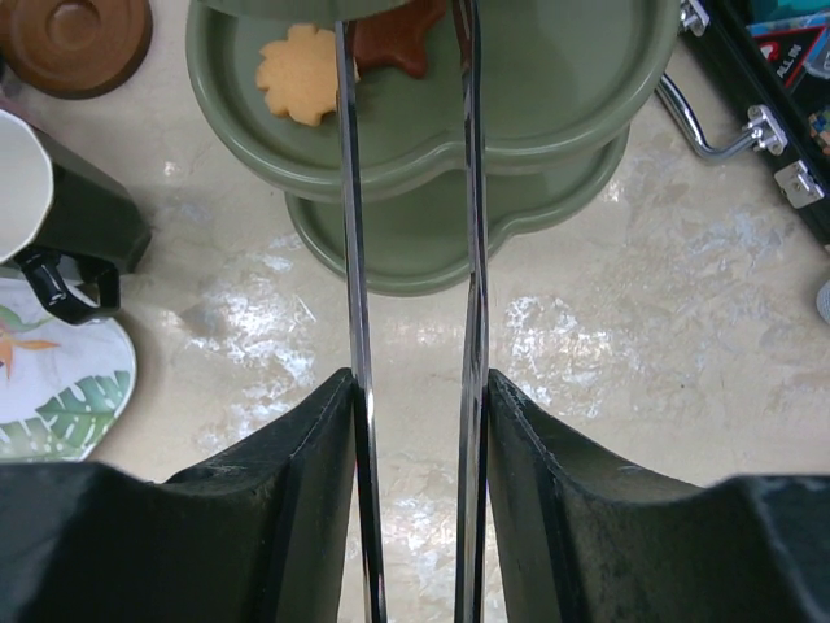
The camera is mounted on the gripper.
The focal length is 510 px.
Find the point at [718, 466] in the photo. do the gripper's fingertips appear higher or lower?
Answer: The gripper's fingertips are higher in the photo.
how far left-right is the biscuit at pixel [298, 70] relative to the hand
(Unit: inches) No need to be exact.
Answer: My estimate is 2 inches to the left.
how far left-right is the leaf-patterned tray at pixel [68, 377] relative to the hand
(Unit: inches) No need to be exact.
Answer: My estimate is 10 inches to the left.
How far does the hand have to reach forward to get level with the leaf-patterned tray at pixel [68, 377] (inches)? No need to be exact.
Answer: Estimated 4 inches.
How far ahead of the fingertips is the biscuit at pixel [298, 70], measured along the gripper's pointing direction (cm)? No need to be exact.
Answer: Still 14 centimetres.
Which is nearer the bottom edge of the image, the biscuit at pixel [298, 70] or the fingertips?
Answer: The fingertips are nearer the bottom of the image than the biscuit at pixel [298, 70].
